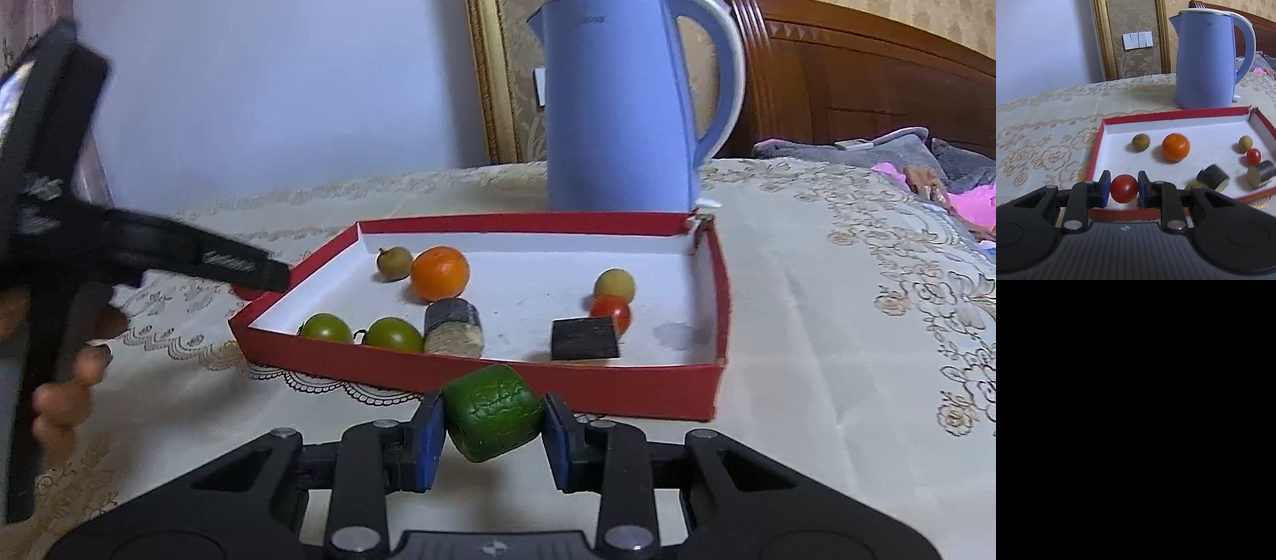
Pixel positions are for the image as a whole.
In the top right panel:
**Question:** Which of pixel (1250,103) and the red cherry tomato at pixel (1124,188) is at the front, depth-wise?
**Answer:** The red cherry tomato at pixel (1124,188) is nearer the lens.

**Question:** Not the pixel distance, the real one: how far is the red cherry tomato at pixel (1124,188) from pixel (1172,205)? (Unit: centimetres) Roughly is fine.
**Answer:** Straight line: 5 centimetres.

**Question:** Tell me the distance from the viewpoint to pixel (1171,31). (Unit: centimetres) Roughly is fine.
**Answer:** Pixel (1171,31) sits about 92 centimetres away.

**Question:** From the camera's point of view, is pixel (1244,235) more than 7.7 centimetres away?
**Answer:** nope

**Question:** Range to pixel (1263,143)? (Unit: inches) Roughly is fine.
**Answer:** About 11 inches from the camera.

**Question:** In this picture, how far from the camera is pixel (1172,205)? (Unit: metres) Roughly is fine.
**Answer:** 0.08 metres.

